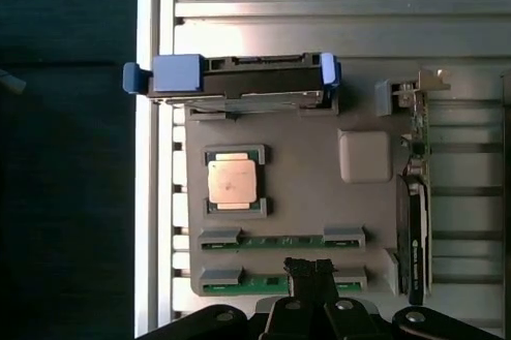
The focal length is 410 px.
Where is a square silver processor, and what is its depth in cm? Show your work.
Pixel: (233, 176)
Edges: (232, 153), (232, 209)
Size in pixels = 209 − 153 = 56 px
Real size ≈ 5.0 cm
Depth = focal length × real size / size in pixels = 410 × 5.0 / 56 = 36.6 cm
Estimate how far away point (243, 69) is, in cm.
22.8
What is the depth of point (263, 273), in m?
0.37
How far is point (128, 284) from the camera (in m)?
1.24
